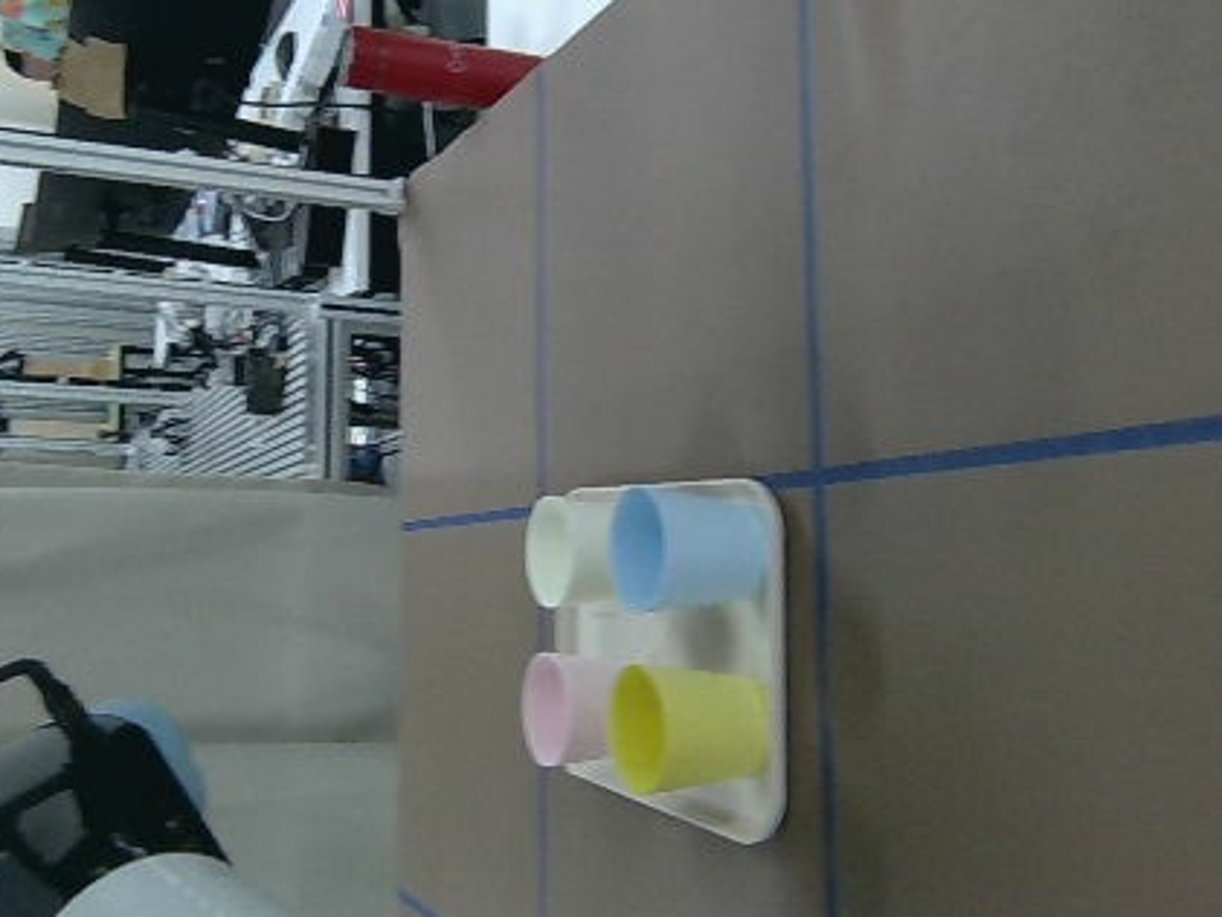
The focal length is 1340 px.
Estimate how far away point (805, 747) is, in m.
0.771
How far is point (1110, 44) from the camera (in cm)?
59.2
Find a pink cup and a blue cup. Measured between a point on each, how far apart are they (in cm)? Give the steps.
Pink cup: at (567, 689), depth ≈ 87.4 cm
Blue cup: at (683, 547), depth ≈ 76.8 cm
Offset in the image plane ≈ 11.9 cm
Depth offset = 87.4 − 76.8 = 10.6 cm
Distance = √(offset in the image plane² + depth offset²) = √(11.9² + 10.6²) = 15.9 cm
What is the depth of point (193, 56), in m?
2.258
